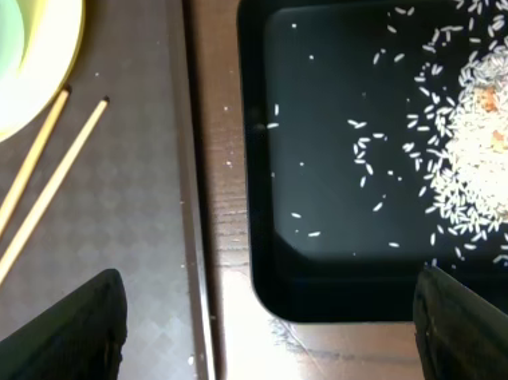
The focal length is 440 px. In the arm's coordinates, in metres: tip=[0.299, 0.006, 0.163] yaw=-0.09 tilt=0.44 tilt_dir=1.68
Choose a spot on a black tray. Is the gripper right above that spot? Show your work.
Black tray: pixel (333, 277)
Spot straight below the gripper: (289, 205)
Gap right in the image ≈ 0.026 m
Gap up in the image ≈ -0.045 m
Image right, in the arm's axes = (cos(yaw), sin(yaw)) = (cos(-0.09), sin(-0.09)) = (0.996, -0.090)
Image up, in the arm's axes = (-sin(yaw), cos(yaw)) = (0.090, 0.996)
Move = gap right × image right + gap up × image up = 0.026 × (0.996, -0.090) + (-0.045) × (0.090, 0.996) = (0.022, -0.047) m
New position = tip + move = (0.299, 0.006) + (0.022, -0.047) = (0.321, -0.041) m
Length of the move = √(0.022² + (-0.047)²) = 0.052 m
Lined up (within 0.02 m)? 0.052 ≥ 0.02, so no
